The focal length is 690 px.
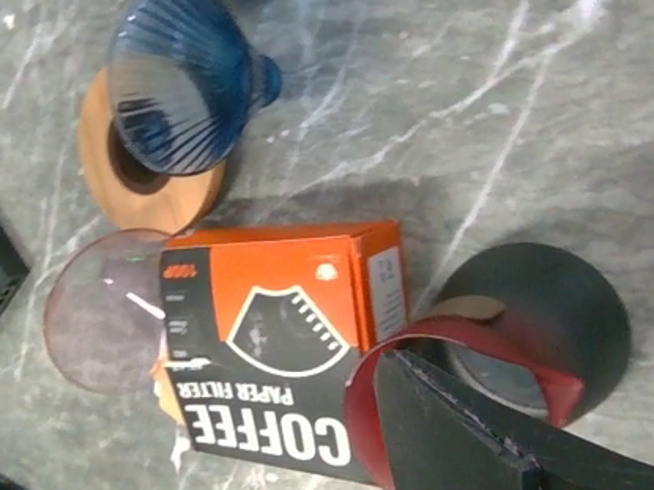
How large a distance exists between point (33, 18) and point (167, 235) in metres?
0.215

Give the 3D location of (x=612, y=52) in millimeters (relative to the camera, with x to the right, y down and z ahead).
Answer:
(121, -83, 326)

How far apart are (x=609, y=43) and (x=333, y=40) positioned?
135mm

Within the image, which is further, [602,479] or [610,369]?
[610,369]

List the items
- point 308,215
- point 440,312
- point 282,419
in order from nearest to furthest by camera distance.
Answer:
point 440,312 < point 282,419 < point 308,215

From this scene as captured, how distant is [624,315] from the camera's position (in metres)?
0.337

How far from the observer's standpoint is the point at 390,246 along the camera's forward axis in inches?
14.71

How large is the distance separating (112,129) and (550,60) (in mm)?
266

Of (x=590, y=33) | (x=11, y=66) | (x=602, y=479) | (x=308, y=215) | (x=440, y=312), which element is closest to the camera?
(x=602, y=479)

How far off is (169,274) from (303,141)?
0.367 feet

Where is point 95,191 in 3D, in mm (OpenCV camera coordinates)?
(-162, -38, 461)

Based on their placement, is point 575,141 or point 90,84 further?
point 90,84

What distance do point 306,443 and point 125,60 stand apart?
23.0cm

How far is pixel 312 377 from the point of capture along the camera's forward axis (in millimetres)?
363

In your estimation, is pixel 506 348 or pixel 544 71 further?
pixel 544 71

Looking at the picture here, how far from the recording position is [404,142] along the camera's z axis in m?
0.377

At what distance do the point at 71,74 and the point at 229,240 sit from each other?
20.9 cm

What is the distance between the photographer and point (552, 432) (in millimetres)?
100

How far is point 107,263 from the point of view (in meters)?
0.436

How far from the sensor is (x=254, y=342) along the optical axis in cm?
37.6

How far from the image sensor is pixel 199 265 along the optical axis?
390mm

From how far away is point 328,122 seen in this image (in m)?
0.396

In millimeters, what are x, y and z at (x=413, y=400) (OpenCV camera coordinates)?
(15, 28, 125)
